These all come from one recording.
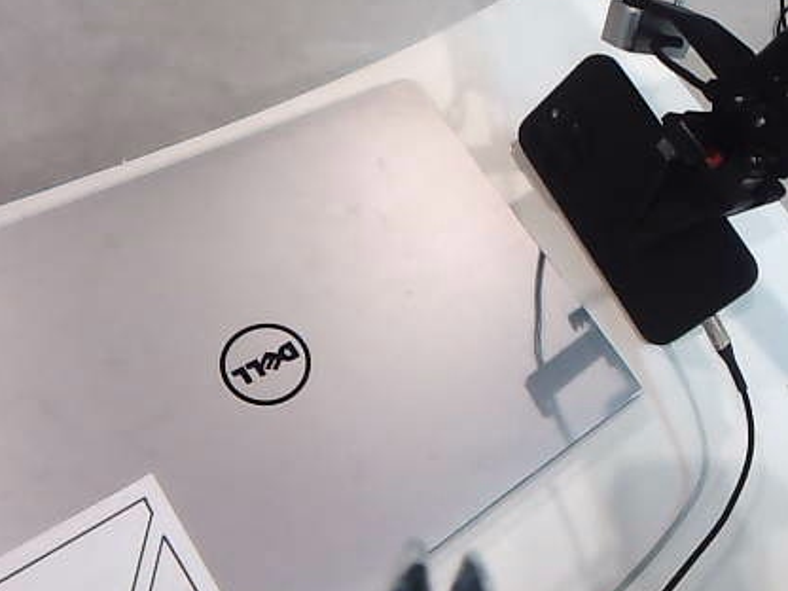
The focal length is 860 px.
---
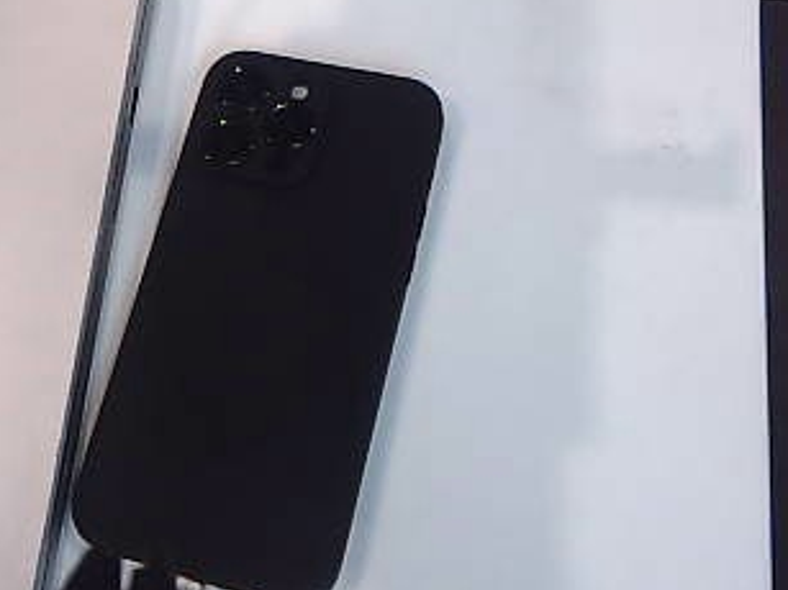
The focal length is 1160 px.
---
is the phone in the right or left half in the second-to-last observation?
right
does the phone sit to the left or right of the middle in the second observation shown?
left
